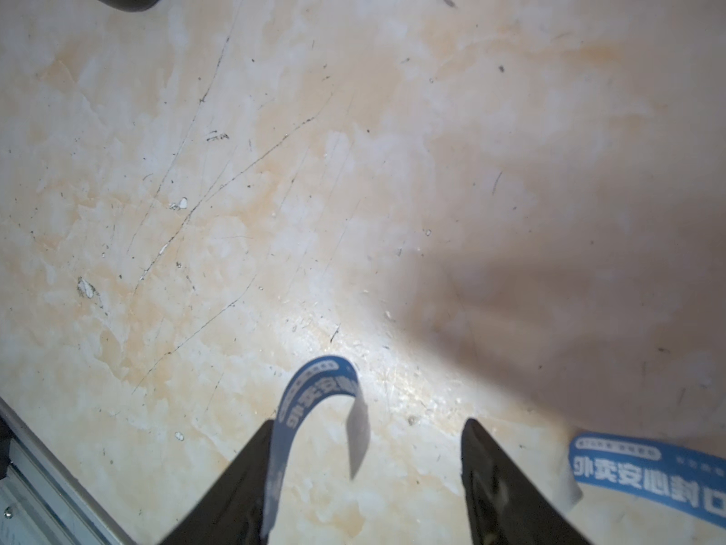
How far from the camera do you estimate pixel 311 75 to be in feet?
0.490

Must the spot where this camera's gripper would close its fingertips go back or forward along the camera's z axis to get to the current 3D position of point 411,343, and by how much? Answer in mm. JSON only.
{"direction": "forward", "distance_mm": 47}

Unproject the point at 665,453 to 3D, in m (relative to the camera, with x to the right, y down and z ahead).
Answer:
(0.109, 0.061, 0.109)

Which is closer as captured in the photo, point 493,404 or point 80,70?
point 493,404

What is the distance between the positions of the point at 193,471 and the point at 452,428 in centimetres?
17.8

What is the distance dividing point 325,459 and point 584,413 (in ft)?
0.408

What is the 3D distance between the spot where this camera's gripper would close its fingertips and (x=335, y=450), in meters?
0.079

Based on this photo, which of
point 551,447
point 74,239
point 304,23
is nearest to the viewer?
point 551,447

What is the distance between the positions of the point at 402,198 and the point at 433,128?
0.030 metres

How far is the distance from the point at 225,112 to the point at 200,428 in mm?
182

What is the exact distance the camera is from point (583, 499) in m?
0.122

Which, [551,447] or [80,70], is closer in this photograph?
[551,447]

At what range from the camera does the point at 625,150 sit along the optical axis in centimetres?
10.7

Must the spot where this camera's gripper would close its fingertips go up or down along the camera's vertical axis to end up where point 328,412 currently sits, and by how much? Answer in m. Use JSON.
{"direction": "down", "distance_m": 0.019}

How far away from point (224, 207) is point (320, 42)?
9.6 cm

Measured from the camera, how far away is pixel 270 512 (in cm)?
9.1

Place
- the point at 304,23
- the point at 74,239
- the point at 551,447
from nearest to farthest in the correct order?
the point at 551,447
the point at 304,23
the point at 74,239

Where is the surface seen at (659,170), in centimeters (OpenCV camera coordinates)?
(10.3, -3.3, 10.4)

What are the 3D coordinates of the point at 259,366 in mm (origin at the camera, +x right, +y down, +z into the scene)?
(-59, 50, 177)

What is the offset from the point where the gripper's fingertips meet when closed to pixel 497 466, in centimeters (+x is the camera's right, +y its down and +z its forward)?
(3.3, -0.3, -1.7)

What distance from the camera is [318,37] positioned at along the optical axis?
14.6 cm

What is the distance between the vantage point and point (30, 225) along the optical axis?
257mm

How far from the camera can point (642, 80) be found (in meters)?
0.103

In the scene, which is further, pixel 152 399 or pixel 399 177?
pixel 152 399

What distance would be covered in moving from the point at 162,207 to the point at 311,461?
0.560 ft

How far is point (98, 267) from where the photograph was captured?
8.92 inches

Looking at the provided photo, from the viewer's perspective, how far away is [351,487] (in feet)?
0.529
